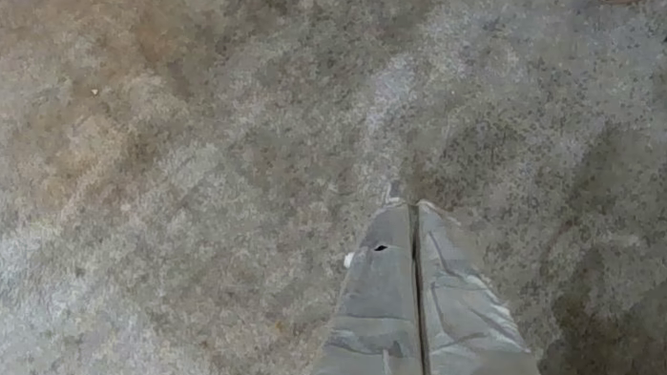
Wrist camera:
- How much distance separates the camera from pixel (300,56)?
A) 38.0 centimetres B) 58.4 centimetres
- B)
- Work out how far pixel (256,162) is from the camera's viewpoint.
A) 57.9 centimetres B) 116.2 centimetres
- A)
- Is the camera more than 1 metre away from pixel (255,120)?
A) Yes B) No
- B)
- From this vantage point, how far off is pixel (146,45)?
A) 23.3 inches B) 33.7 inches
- A)
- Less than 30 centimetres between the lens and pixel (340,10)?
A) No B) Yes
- A)
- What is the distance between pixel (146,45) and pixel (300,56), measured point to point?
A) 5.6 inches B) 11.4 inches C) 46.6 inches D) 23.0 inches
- A)
